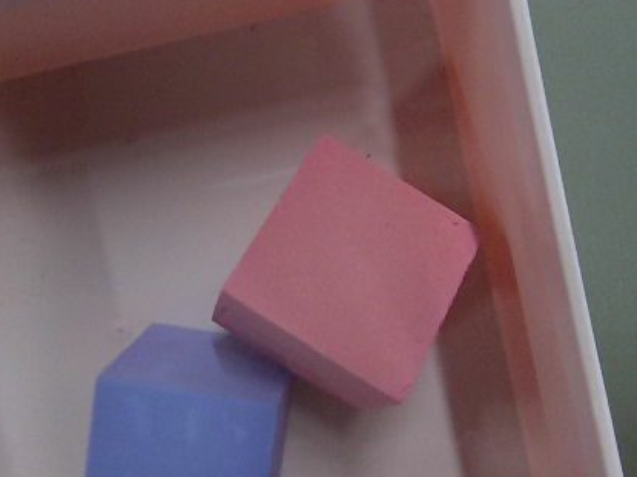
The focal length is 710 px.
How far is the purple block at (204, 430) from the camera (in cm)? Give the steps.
True size ≈ 6.2 cm
Endpoints: (94, 417), (281, 439)
Size in pixels = sqrt((281 - 94)^2 + (439 - 417)^2) = 188 px
Depth = focal length * true size / size in pixels = 710 * 6.2 / 188 = 23.4 cm
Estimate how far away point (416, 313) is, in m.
0.217
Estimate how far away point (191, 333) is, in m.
0.284
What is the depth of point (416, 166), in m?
0.283
